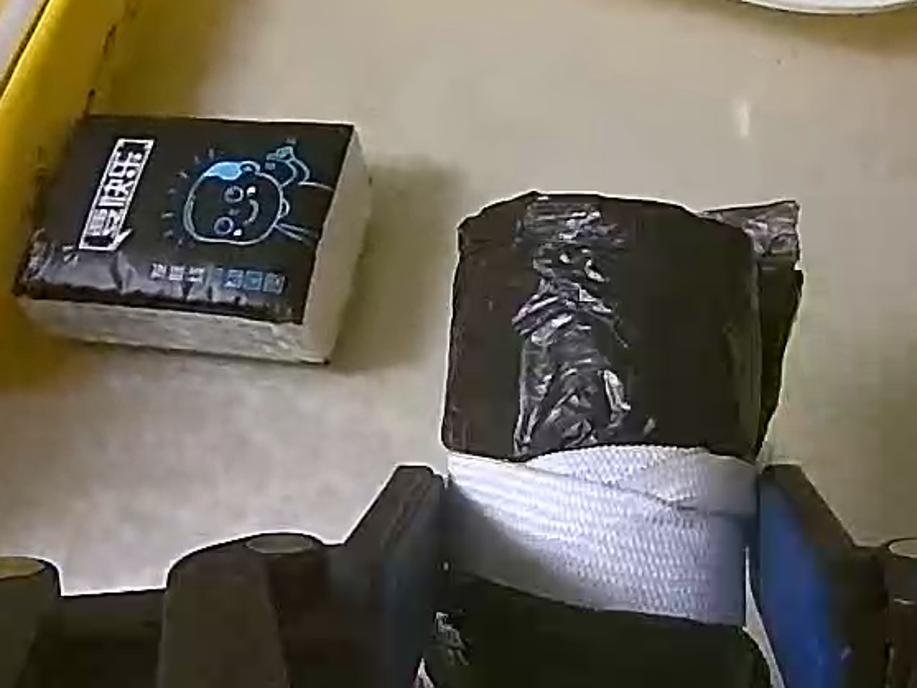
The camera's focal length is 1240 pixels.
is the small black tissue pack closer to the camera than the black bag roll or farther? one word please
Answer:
Farther
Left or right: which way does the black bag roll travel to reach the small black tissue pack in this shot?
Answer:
Left
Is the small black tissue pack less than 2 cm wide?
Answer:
No
